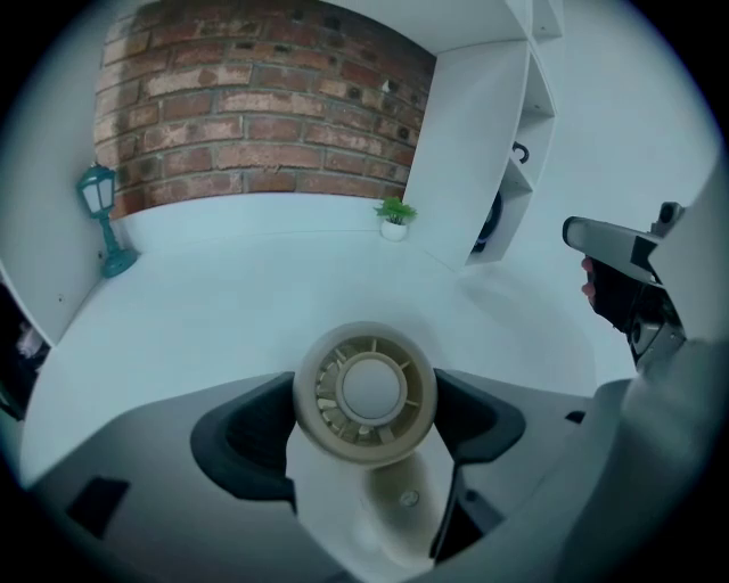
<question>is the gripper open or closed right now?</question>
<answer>it's closed around an object, with a jaw pressed against each side of it.</answer>
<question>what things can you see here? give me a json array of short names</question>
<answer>["brick-patterned wall", "teal lantern-style lamp", "green plant in a white pot", "white shelves", "white surface", "round beige object with a vented end", "gripper jaws", "another handheld device on the right"]</answer>
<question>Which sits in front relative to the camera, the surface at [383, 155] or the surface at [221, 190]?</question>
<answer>the surface at [221, 190]</answer>
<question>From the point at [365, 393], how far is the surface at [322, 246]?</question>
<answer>roughly 294 millimetres</answer>
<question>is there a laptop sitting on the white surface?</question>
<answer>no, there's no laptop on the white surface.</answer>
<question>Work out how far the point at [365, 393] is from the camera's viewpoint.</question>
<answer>roughly 78 millimetres</answer>
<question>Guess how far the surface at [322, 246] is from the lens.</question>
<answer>roughly 326 millimetres</answer>
